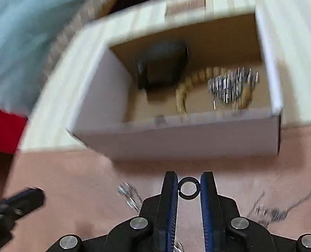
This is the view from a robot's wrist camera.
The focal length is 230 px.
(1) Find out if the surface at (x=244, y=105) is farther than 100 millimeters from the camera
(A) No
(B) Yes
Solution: B
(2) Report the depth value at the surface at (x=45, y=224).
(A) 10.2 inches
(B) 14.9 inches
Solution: A
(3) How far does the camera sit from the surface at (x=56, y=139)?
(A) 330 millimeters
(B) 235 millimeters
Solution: A
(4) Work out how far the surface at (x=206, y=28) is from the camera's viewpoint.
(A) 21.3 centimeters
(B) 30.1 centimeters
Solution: A
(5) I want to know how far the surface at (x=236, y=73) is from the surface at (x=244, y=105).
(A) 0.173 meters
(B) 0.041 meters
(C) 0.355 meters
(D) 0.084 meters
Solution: B
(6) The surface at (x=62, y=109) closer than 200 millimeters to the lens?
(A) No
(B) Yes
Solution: A
